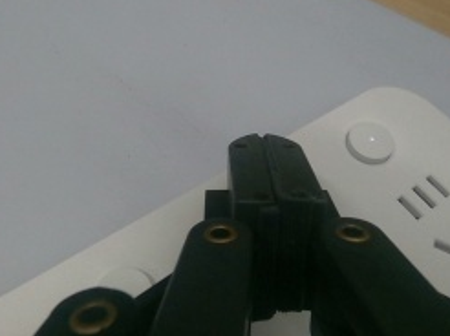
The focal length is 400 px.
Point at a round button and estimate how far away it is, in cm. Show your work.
Pixel: (370, 139)
Endpoints: (346, 143), (394, 143)
Span in the image = 394 - 346 = 48 px
Physical span ≈ 1.5 cm
Depth = focal length · physical span / span in the image = 400 · 1.5 / 48 = 12.5 cm
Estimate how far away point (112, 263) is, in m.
0.093
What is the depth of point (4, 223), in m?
0.132
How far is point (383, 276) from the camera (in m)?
0.061
